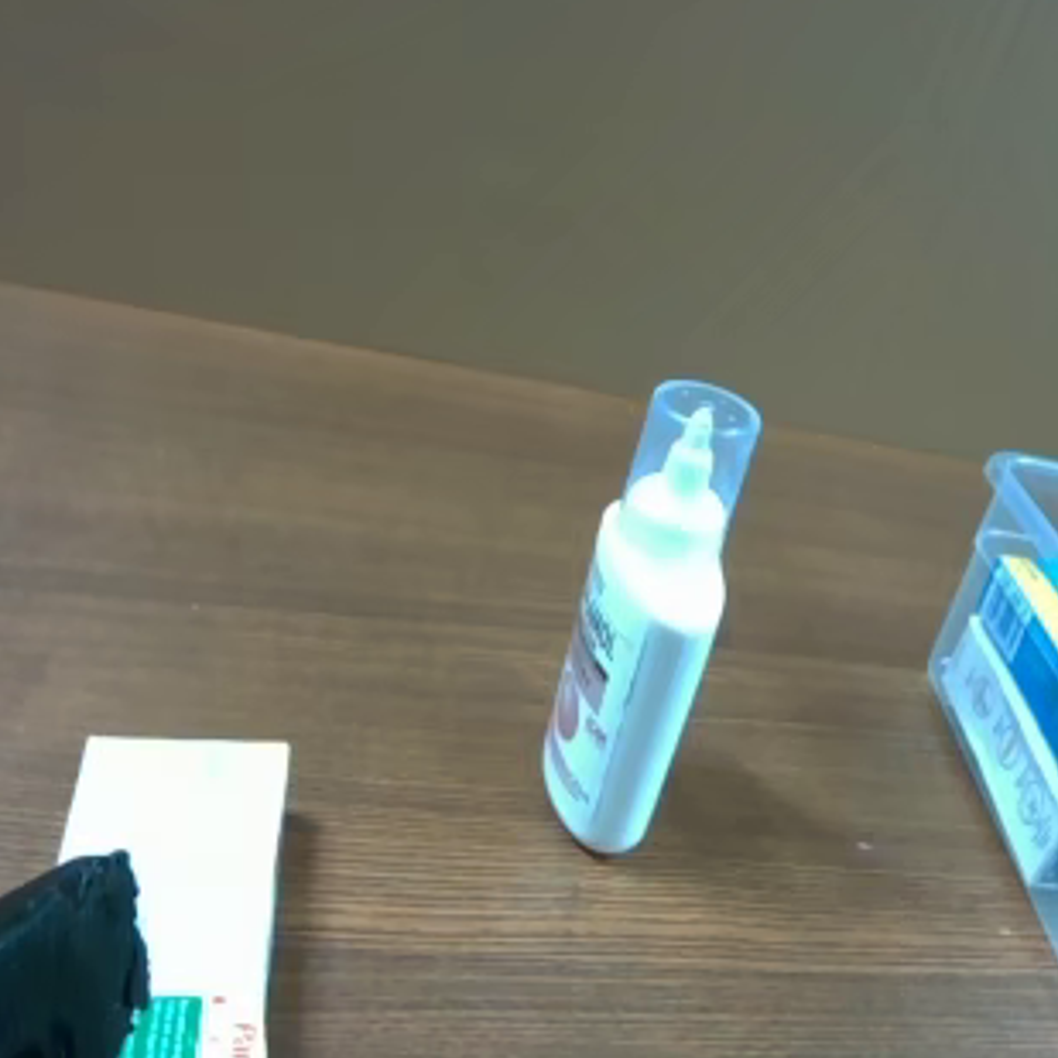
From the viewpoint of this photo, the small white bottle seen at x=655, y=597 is 28.8cm away.
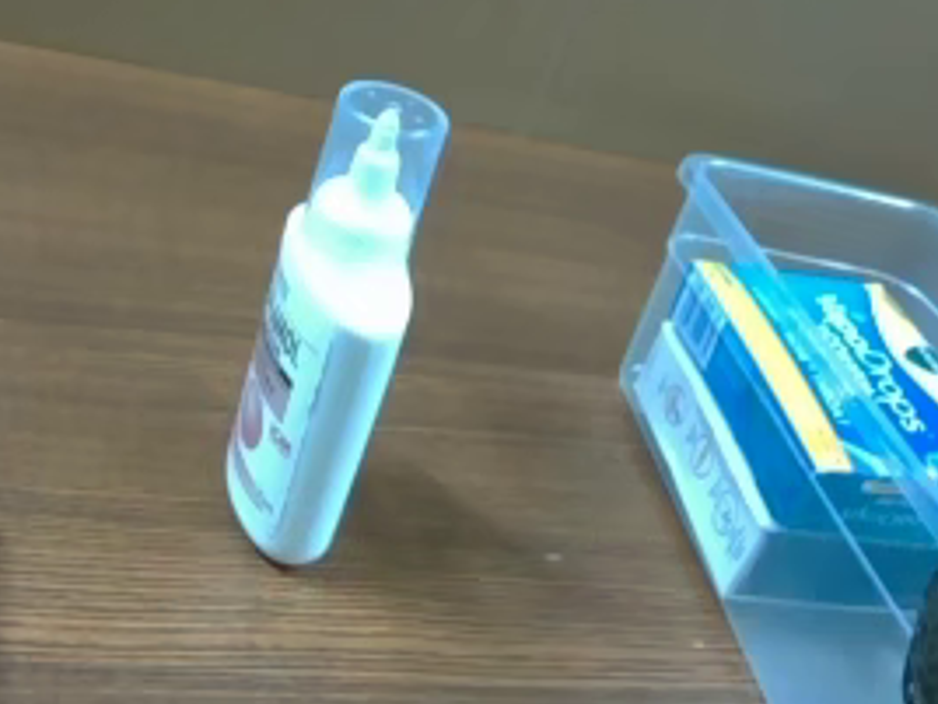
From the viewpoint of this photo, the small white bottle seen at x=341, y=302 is 28.8cm away.
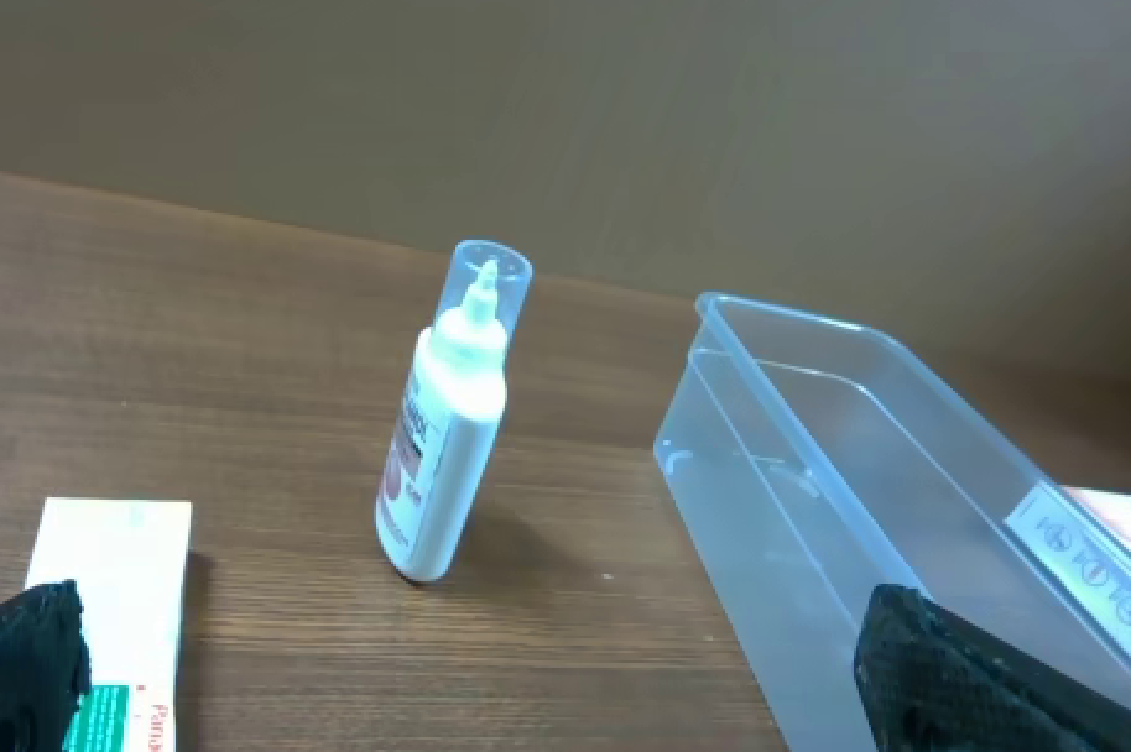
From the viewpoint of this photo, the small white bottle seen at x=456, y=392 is 28.8cm away.
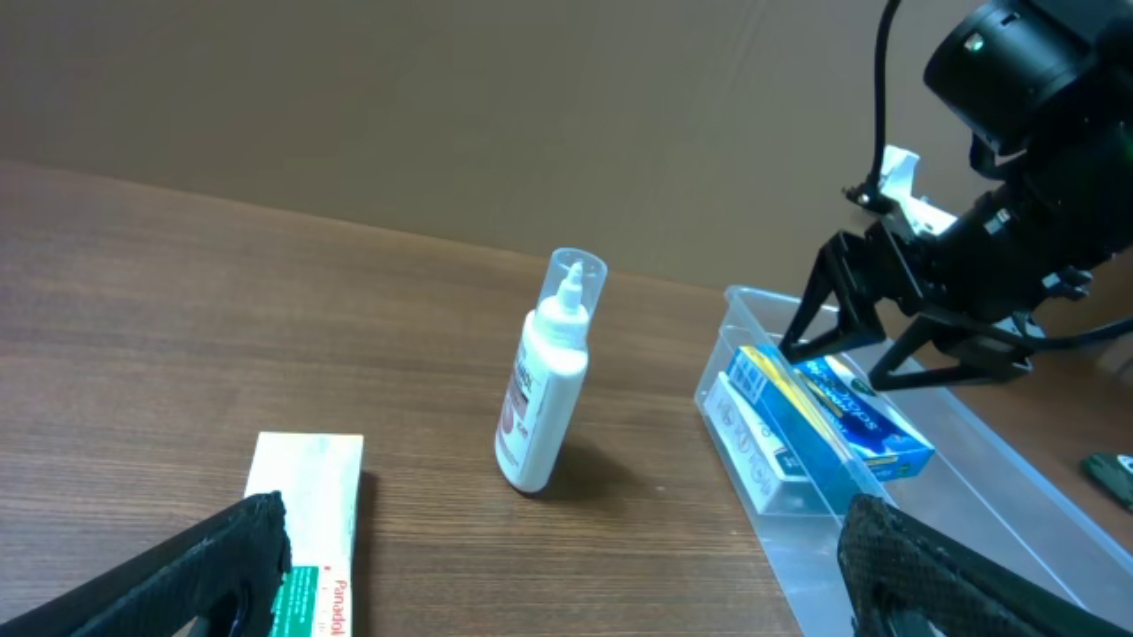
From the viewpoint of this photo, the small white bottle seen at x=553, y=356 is 28.8cm away.
